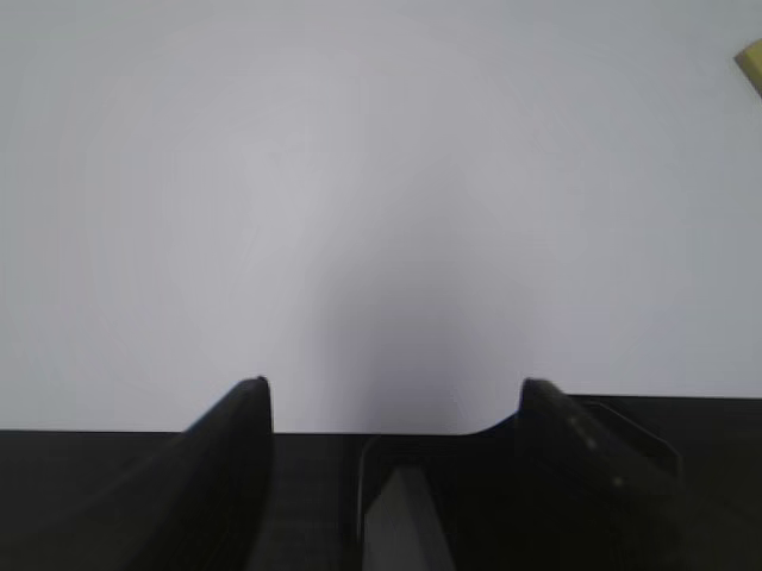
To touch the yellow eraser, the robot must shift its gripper 8.5 inches right, 2.4 inches up and 10.7 inches forward.
